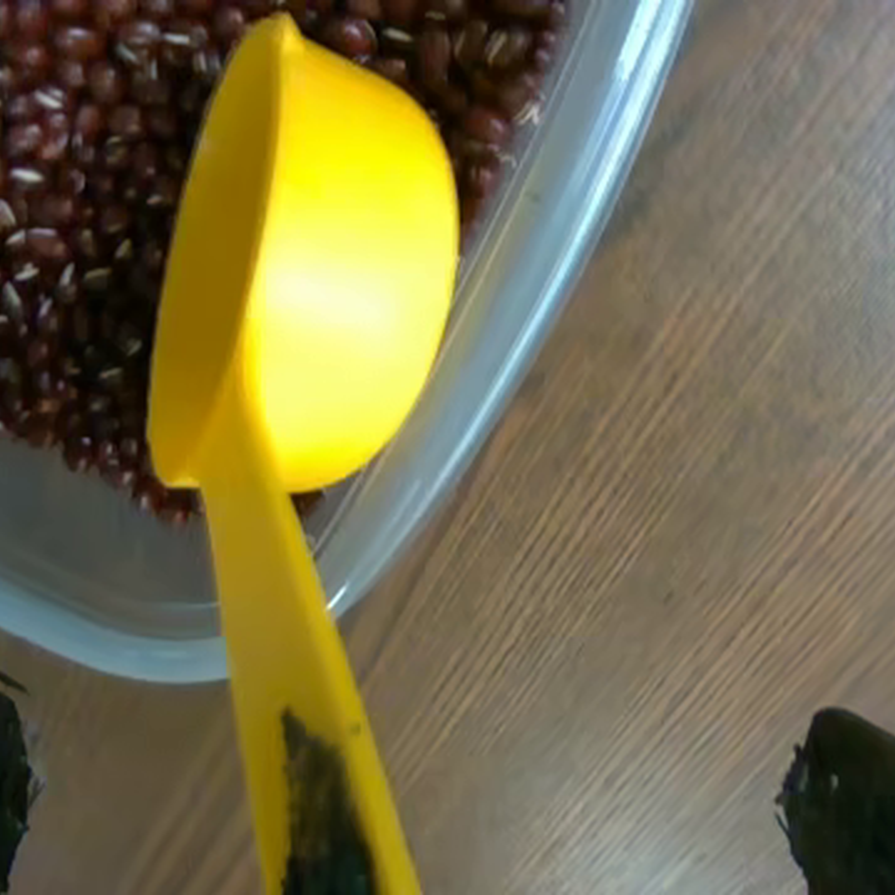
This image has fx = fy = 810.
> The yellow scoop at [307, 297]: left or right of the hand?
Left
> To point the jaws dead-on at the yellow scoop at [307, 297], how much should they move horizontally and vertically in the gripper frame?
Left 1.2 cm, then up 4.9 cm
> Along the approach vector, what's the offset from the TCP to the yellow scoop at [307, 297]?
1.6 cm
